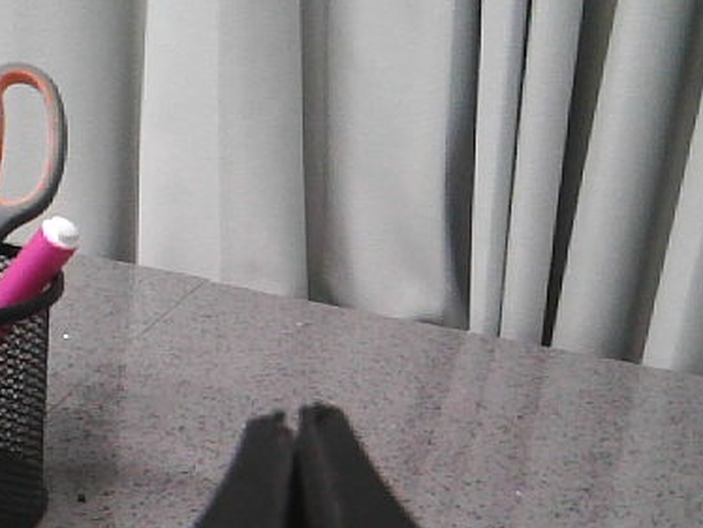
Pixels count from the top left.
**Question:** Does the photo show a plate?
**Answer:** No.

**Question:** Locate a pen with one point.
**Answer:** [8, 290]

